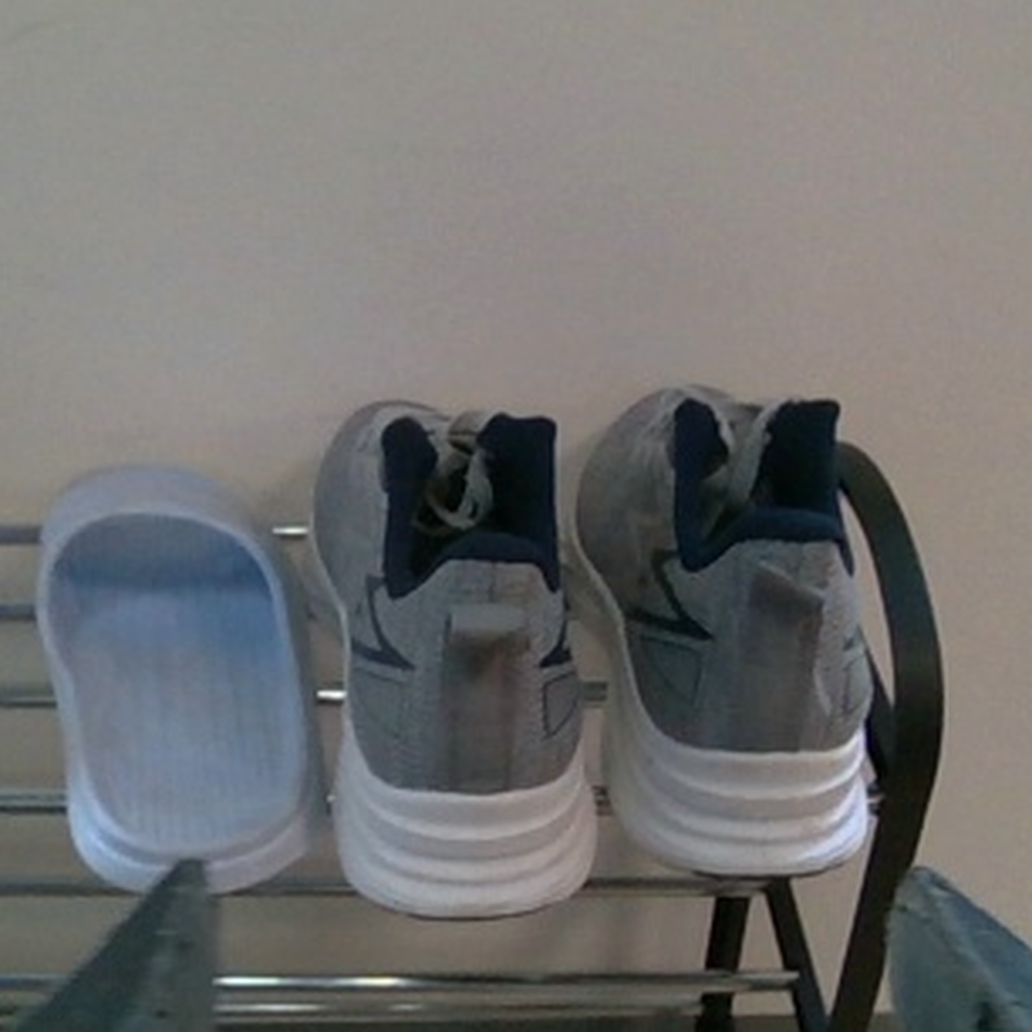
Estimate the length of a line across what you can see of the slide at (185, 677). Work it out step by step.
True span ≈ 8.9 cm
Edges: (56, 698), (309, 658)
Span in the image = √((309 − 56)² + (698 − 658)²) = 256 px
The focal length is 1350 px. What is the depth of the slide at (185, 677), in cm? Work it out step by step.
Distance = focal length × true span / span in the image = 1350 × 8.9 / 256 = 46.9 cm
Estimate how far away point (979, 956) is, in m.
0.09
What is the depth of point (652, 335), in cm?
57.5
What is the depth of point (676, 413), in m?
0.44
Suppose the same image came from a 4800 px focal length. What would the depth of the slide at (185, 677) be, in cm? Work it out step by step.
Distance = focal length × true span / span in the image = 4800 × 8.9 / 256 = 166.9 cm
